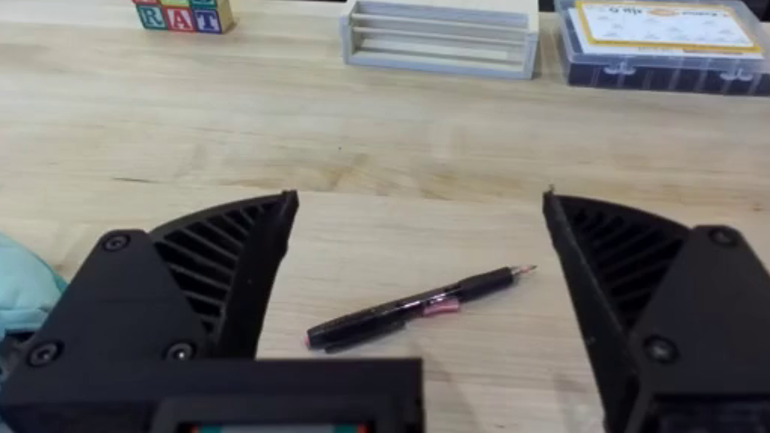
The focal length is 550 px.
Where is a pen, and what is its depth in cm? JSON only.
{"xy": [376, 320], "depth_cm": 31.6}
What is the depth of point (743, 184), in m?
0.419
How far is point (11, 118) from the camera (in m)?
0.470
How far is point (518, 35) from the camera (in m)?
0.512
